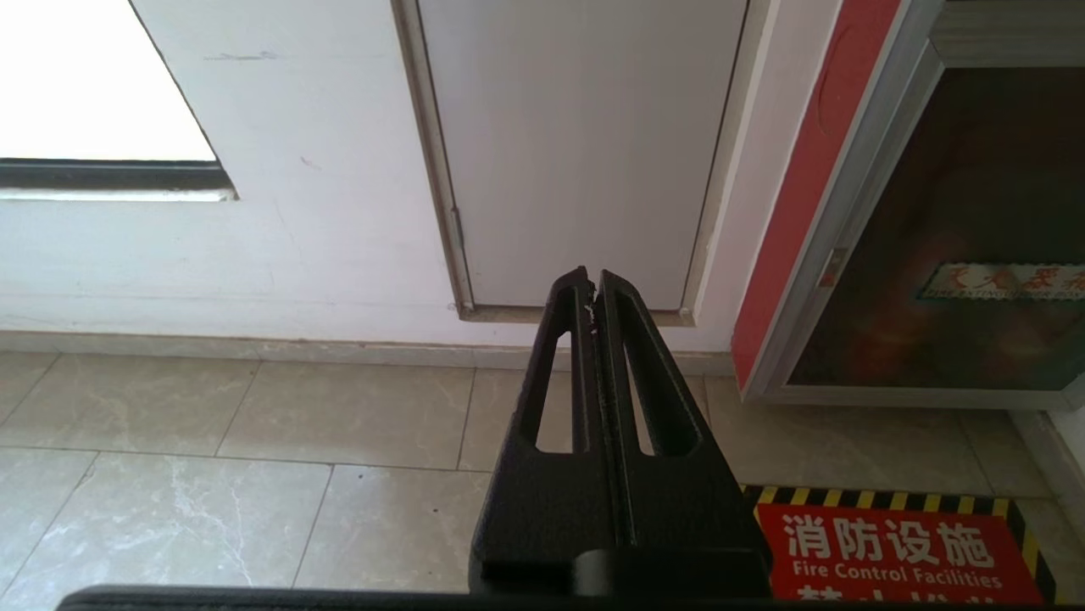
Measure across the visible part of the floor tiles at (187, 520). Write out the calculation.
True size ≈ 60.1 cm
Edges: (44, 535), (318, 507)
Size in pixels = √((318 − 44)² + (535 − 507)²) = 275 px
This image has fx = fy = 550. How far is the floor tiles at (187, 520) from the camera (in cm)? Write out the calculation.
Distance from the camera = focal length × true size / size in pixels = 550 × 60.1 / 275 = 120.2 cm
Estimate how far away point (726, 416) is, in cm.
134.5
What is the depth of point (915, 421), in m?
1.297
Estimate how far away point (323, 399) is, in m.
1.411
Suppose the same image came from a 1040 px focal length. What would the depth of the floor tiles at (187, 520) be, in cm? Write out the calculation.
Distance from the camera = focal length × true size / size in pixels = 1040 × 60.1 / 275 = 227.3 cm
